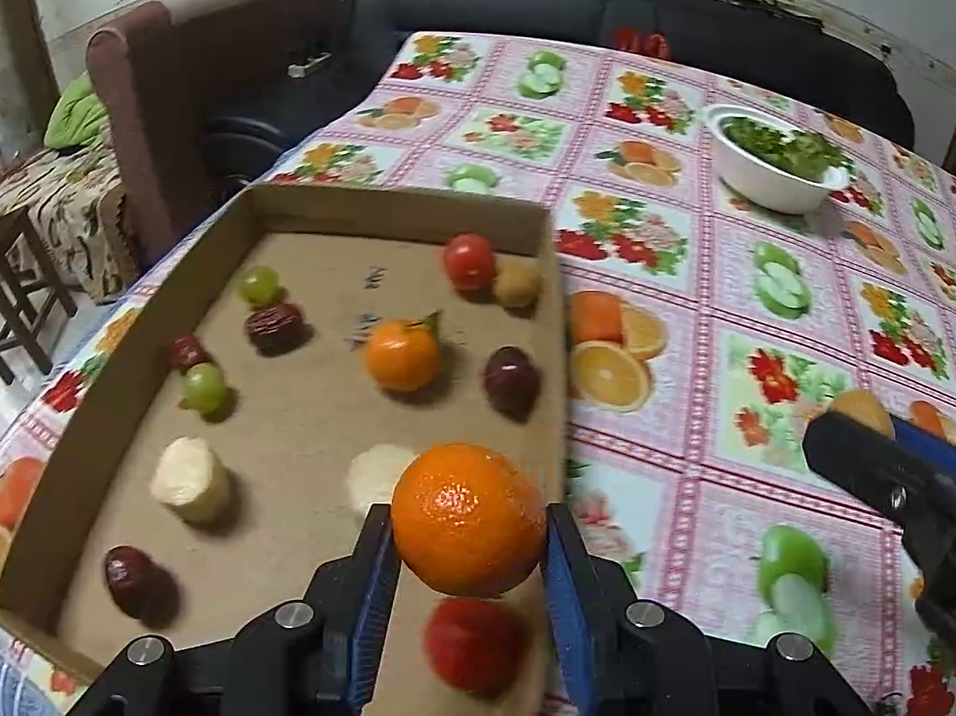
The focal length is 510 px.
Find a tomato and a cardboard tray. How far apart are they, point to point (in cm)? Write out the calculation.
Tomato: at (468, 257), depth ≈ 27.1 cm
Cardboard tray: at (353, 257), depth ≈ 30.9 cm
Difference in the image plane ≈ 7.3 cm
Depth difference = 30.9 - 27.1 = 3.8 cm
Distance = √(difference in the image plane² + depth difference²) = √(7.3² + 3.8²) = 8.2 cm
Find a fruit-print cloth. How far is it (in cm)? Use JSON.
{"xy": [724, 320], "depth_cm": 28.8}
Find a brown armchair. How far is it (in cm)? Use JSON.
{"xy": [211, 38], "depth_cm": 100.3}
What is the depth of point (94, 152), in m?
1.484
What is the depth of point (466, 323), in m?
0.274
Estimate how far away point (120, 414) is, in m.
0.209
